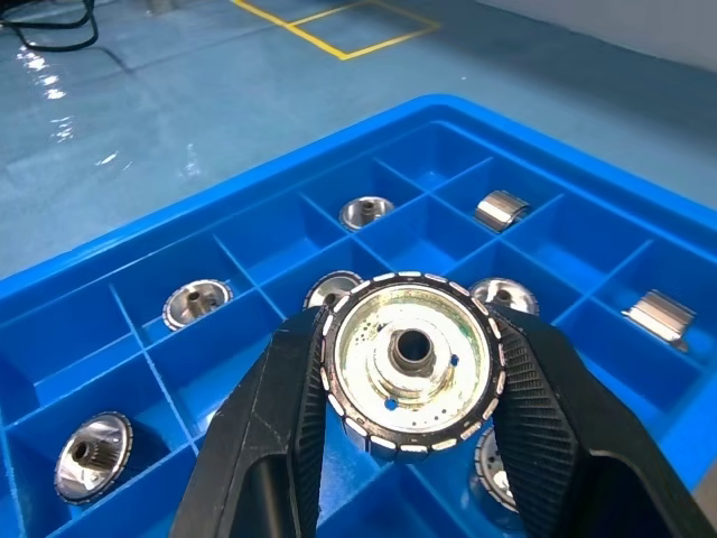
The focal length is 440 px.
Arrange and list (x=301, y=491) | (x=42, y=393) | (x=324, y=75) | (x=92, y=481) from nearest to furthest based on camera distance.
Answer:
(x=301, y=491) < (x=92, y=481) < (x=42, y=393) < (x=324, y=75)

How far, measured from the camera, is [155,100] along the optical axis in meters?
0.52

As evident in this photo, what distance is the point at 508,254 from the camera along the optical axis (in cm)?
23.1

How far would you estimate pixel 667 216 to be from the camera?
215 mm

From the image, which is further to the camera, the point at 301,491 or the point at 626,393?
the point at 626,393

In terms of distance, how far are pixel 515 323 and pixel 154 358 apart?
16.4 cm

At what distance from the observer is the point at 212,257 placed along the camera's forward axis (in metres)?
0.25

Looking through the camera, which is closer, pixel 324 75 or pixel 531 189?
pixel 531 189

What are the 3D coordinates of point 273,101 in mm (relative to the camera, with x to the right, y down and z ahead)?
(-88, -188, 501)

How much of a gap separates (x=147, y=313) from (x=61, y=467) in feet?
0.28

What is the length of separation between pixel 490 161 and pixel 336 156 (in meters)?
0.10

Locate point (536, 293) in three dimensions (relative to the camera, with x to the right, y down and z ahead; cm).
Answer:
(9.3, 1.2, 22.3)

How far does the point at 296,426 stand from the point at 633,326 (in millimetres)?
182

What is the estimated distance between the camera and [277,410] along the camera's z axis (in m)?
0.07

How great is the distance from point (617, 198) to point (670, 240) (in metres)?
0.03

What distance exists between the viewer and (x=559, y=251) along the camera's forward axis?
260 millimetres

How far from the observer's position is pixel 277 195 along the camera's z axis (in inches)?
10.15

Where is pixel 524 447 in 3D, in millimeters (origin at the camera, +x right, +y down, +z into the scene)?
(29, 30, 74)

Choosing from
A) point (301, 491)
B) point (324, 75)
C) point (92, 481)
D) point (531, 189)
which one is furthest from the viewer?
point (324, 75)

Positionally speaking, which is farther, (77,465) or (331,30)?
(331,30)

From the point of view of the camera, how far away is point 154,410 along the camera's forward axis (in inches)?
8.07

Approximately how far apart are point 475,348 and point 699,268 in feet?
0.63

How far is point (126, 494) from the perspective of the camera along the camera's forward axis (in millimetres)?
152
